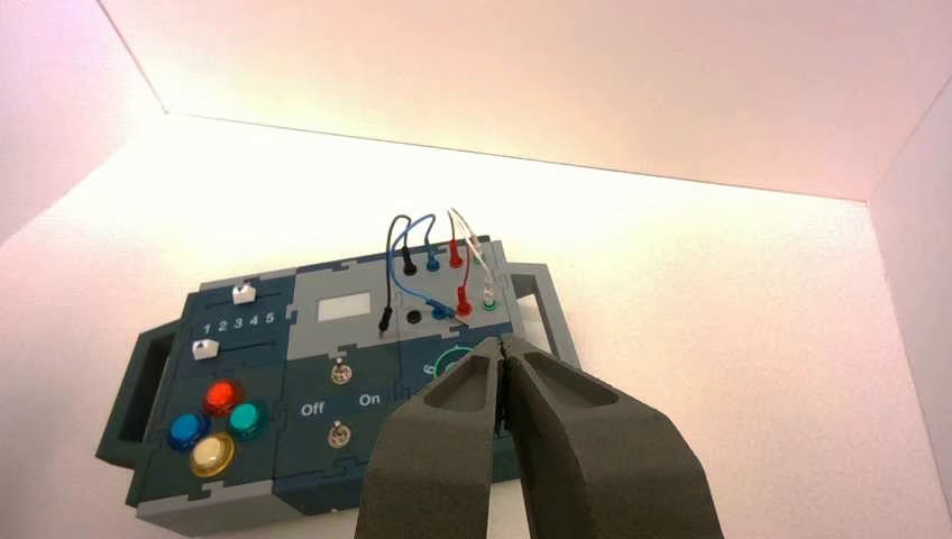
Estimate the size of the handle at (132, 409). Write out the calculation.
Actual span ~ 12.6 cm
Edge pixels: (114, 464), (160, 326)
Apparent span = sqrt((160 - 114)**2 + (464 - 326)**2) = 145 px
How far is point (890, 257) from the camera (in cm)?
51.1
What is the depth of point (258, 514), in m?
0.374
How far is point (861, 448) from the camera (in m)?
0.403
